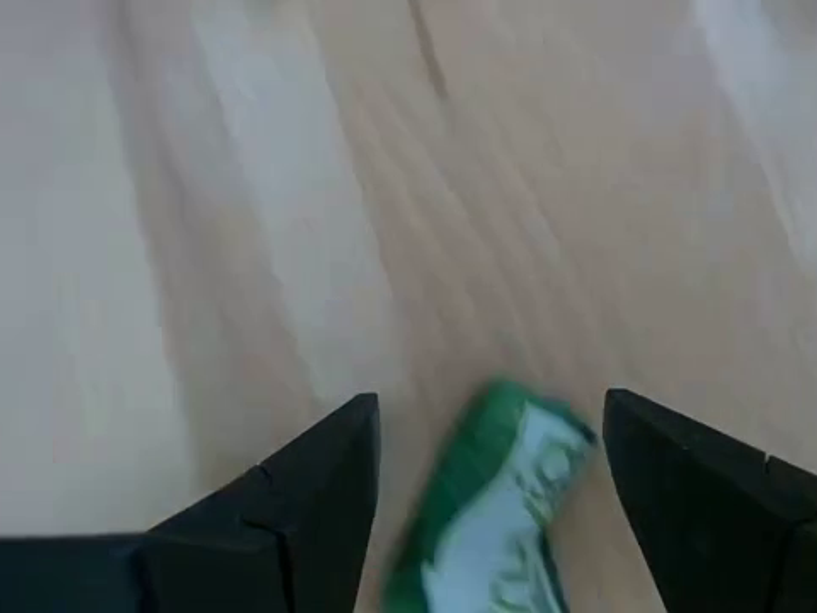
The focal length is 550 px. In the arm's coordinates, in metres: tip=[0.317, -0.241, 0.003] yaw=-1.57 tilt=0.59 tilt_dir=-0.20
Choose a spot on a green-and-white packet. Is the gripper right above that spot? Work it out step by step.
Green-and-white packet: at (474, 567)
Where the gripper would land: (489, 408)
Error right in the image ≈ -0.004 m
Error up in the image ≈ -0.029 m
Image right, in the arm's axes = (cos(yaw), sin(yaw)) = (cos(-1.57), sin(-1.57)) = (0.001, -1.000)
Image up, in the arm's axes = (-sin(yaw), cos(yaw)) = (1.000, 0.001)
Move = error right × image right + error up × image up = -0.004 × (0.001, -1.000) + (-0.029) × (1.000, 0.001) = (-0.029, 0.004) m
Goal = tip + move = (0.317, -0.241) + (-0.029, 0.004) = (0.288, -0.237) m
Length of the move = √((-0.029)² + 0.004²) = 0.029 m
Lined up (within 0.02 m)? 0.029 ≥ 0.02, so no
